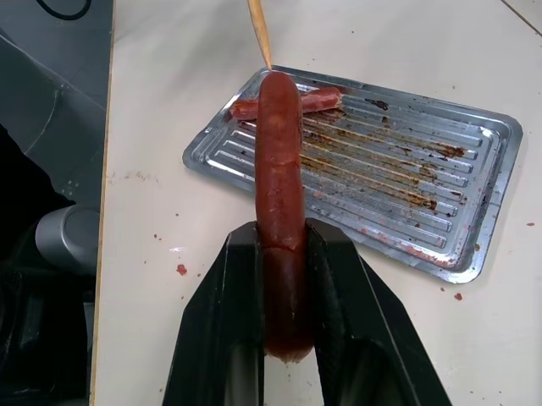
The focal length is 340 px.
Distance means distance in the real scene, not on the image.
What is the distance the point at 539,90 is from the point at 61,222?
0.480 m

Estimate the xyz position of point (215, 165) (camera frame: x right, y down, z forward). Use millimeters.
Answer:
(-41, -29, 271)

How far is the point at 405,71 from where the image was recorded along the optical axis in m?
0.296

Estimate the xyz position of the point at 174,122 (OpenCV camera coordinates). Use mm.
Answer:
(-88, -75, 318)

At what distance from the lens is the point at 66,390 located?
333 millimetres

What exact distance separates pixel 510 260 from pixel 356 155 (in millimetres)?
122

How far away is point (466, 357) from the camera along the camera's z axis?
18.9 cm

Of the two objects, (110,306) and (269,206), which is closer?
(269,206)

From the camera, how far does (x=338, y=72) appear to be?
1.015 ft

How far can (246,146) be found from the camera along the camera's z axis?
27.7 cm

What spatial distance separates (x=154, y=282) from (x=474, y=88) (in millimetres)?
296

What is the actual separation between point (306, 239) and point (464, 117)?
9.01 inches

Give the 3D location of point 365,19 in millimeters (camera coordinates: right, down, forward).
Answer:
(102, -186, 340)

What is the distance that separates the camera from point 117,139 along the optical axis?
312 millimetres

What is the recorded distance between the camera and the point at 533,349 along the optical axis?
0.185m

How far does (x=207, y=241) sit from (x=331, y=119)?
0.142 metres

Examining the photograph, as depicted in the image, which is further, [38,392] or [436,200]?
[38,392]

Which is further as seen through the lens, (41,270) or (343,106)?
(41,270)

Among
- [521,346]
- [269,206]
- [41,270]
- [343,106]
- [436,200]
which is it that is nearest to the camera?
[269,206]

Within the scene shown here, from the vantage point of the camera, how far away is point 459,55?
29.4cm

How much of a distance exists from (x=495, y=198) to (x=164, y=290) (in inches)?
9.15

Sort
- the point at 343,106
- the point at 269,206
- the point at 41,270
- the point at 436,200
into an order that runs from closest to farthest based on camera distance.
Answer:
the point at 269,206, the point at 436,200, the point at 343,106, the point at 41,270

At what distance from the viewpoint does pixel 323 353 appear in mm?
72
